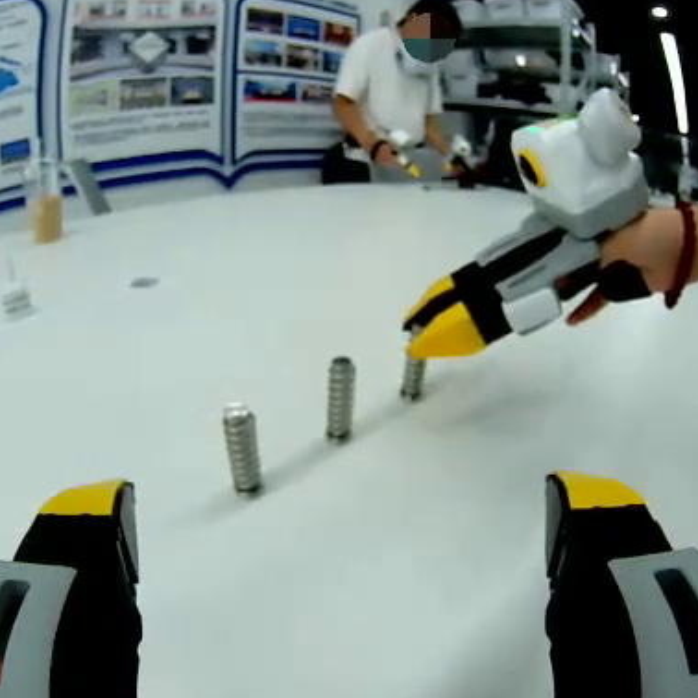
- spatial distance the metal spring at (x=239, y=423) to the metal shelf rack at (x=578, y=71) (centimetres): 367.1
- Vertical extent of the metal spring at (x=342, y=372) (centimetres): 5.6
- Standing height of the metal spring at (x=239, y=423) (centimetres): 5.7
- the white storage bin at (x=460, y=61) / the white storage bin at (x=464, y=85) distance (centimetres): 25.3
